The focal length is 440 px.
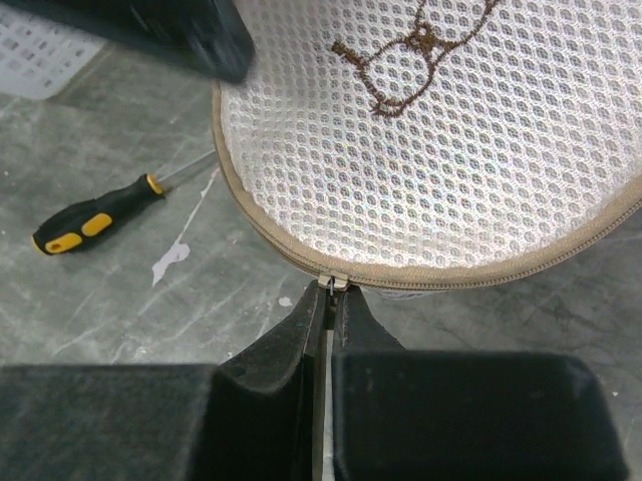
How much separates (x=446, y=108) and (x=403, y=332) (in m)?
0.147

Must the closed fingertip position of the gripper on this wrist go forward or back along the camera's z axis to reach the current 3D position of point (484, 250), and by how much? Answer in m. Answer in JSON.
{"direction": "back", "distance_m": 0.024}

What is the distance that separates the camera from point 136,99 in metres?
0.321

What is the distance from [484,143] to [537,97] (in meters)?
0.021

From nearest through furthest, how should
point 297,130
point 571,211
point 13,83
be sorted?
1. point 571,211
2. point 297,130
3. point 13,83

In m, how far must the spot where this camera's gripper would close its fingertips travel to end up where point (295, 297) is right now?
0.121

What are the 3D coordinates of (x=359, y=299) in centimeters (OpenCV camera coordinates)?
(1.1, 1.7, 12.2)

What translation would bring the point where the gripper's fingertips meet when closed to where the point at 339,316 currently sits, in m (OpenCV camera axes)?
(-0.001, 0.001, -0.041)

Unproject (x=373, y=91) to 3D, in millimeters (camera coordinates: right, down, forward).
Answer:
(18, -50, 146)

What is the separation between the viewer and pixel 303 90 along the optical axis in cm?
15.6

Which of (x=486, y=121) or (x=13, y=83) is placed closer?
(x=486, y=121)

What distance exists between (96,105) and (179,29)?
0.823 feet

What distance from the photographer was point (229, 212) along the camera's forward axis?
287 mm

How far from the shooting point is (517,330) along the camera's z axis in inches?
9.28

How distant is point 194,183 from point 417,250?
0.674 feet

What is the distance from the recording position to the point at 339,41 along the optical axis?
6.01 inches

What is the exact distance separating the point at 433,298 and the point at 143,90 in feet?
0.818

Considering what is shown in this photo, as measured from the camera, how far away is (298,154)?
15.2 cm

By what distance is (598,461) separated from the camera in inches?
1.09

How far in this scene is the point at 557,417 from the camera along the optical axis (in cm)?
3.0

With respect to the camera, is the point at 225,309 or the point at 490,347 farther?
the point at 225,309

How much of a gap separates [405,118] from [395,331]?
0.144 meters

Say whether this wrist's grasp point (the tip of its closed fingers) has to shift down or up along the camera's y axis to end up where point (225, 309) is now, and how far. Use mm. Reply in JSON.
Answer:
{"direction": "down", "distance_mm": 25}

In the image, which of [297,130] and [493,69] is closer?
[493,69]

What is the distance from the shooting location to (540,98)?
12.7 cm

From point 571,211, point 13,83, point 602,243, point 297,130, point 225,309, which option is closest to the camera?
point 571,211

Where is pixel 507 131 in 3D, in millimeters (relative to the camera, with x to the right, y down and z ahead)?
(57, -34, 130)
